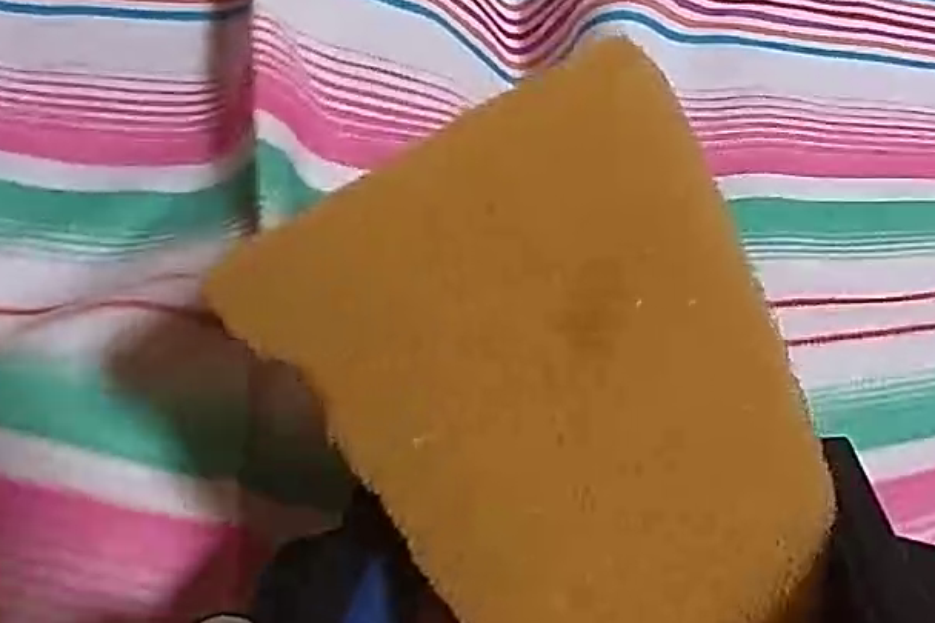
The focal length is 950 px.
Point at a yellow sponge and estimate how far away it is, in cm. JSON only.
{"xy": [535, 339], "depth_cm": 9.5}
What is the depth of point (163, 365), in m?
0.12
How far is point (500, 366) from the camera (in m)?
0.09
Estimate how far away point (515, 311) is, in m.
0.10
